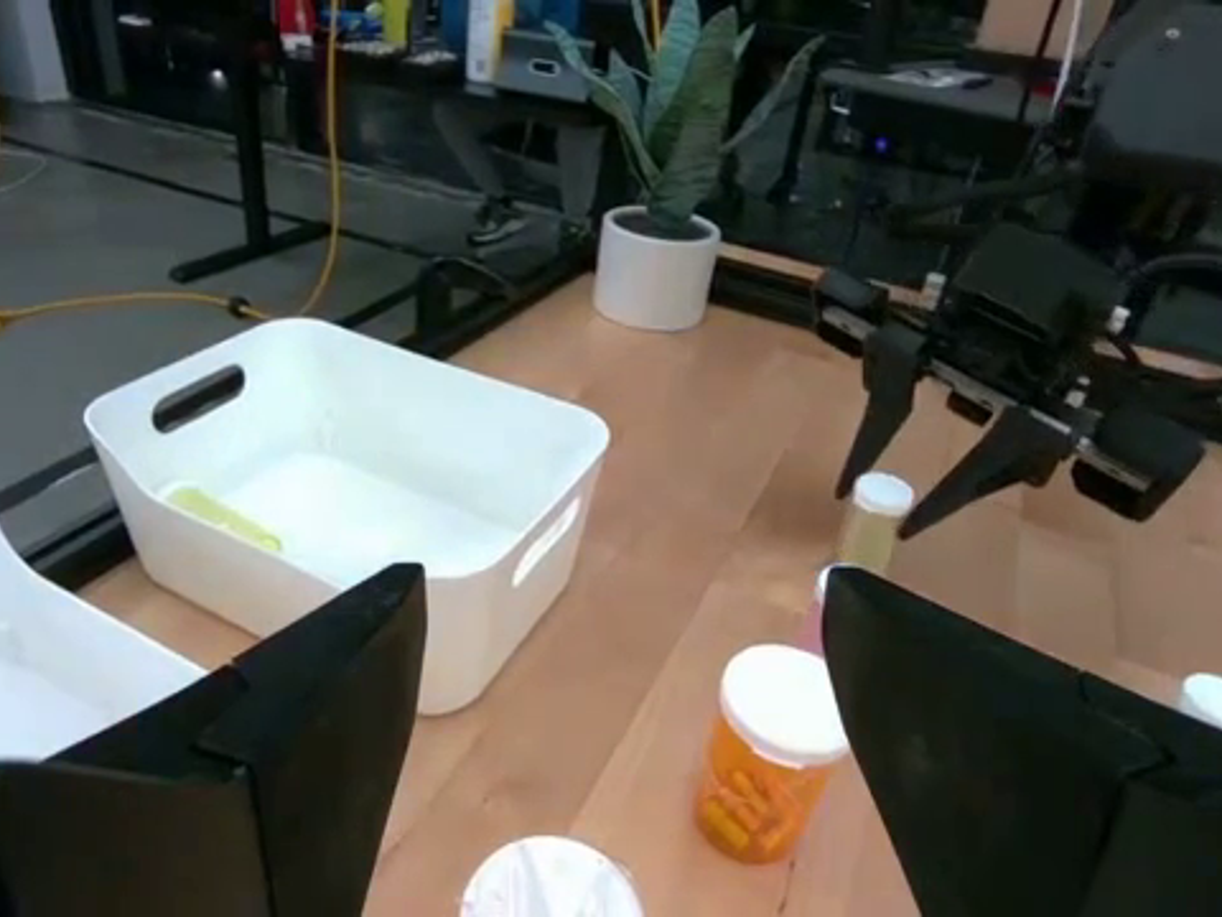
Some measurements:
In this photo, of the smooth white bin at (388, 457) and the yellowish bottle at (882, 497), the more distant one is the smooth white bin.
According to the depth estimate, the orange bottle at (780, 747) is 24.8 cm from the camera.
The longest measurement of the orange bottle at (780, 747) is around 7.6 cm.
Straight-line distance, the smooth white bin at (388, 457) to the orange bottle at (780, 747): 26.4 cm.
